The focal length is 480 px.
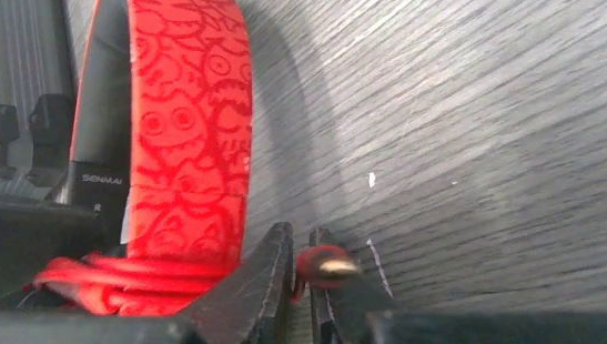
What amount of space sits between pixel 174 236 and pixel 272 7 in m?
0.093

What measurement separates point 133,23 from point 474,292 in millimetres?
109

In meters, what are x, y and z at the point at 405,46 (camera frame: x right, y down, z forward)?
(0.027, -0.034, 0.128)

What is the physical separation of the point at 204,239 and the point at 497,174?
7.3 centimetres

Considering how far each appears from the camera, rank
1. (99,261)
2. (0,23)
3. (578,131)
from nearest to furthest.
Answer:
(578,131) < (99,261) < (0,23)

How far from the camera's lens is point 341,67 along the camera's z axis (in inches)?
5.75

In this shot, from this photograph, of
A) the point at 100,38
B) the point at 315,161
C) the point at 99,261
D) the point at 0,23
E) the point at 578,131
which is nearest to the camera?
the point at 578,131

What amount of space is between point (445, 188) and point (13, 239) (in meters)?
0.121

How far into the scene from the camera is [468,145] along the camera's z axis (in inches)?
4.51

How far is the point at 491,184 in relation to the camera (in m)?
0.110

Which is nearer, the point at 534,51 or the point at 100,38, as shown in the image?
the point at 534,51

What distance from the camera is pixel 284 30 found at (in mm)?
166

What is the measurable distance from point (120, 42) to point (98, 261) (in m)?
0.108

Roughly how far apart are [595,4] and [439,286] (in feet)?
0.234

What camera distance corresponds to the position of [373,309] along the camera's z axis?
3.26 inches

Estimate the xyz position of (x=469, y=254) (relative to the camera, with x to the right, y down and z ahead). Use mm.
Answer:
(40, 20, 114)

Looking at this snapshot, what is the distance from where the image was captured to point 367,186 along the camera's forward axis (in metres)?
0.138

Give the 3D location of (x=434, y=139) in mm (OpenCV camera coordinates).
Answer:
(33, -8, 122)

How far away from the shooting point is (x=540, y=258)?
10.2 centimetres

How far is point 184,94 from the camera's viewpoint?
0.124 m

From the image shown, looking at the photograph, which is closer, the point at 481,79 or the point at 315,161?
the point at 481,79

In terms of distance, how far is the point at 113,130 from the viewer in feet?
0.738

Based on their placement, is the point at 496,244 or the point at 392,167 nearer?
the point at 496,244
